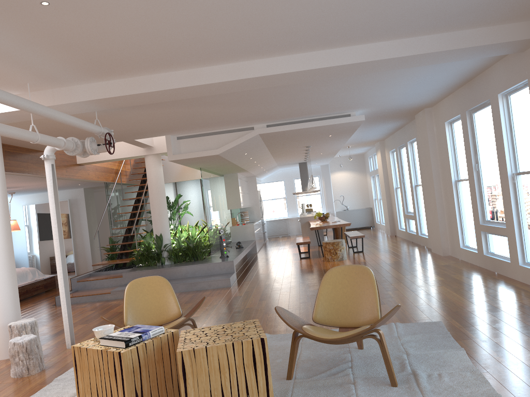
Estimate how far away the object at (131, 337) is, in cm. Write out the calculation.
Endpoints: (104, 345), (159, 326)
Real size ~ 39.7 cm
Size in pixels = sqrt((159 - 104)**2 + (345 - 326)**2) = 58 px
Focal length ~ 460 px
Depth = focal length * real size / size in pixels = 460 * 39.7 / 58 = 314.9 cm
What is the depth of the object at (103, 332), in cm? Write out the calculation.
Endpoints: (94, 334), (114, 325)
Real size ~ 15.6 cm
Size in pixels = sqrt((114 - 94)**2 + (334 - 325)**2) = 22 px
Depth = focal length * real size / size in pixels = 460 * 15.6 / 22 = 326.2 cm
